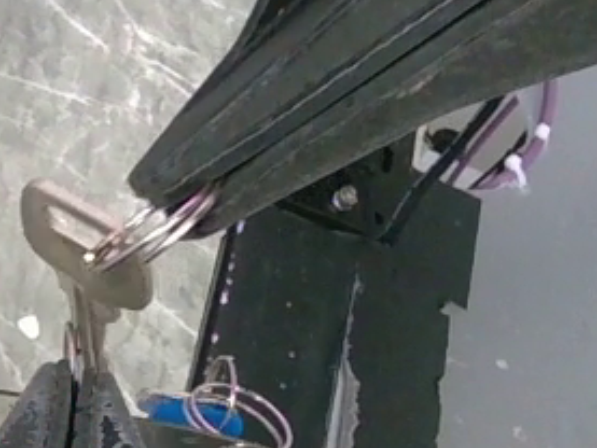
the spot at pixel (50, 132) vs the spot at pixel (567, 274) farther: the spot at pixel (567, 274)
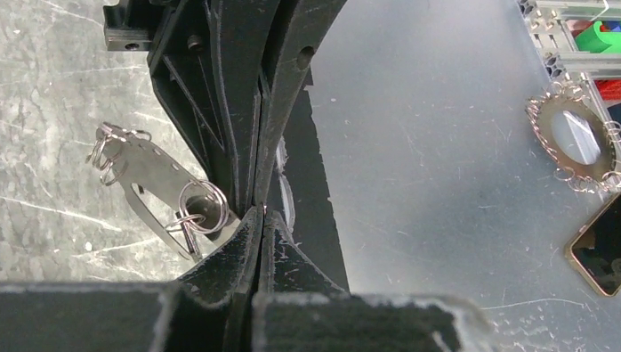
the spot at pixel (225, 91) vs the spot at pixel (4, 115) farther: the spot at pixel (4, 115)
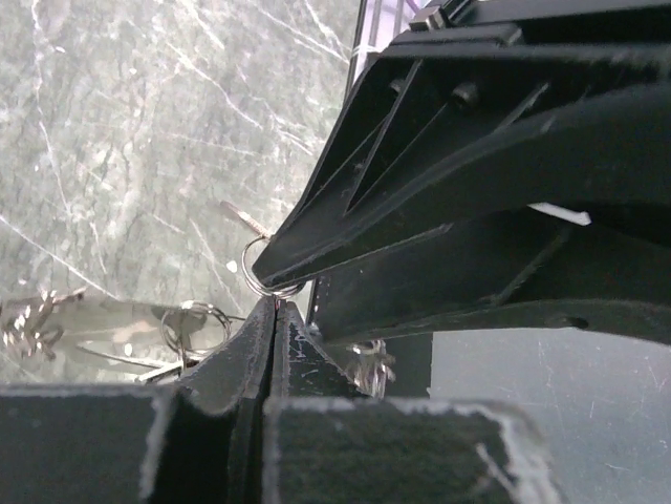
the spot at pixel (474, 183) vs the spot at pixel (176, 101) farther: the spot at pixel (176, 101)
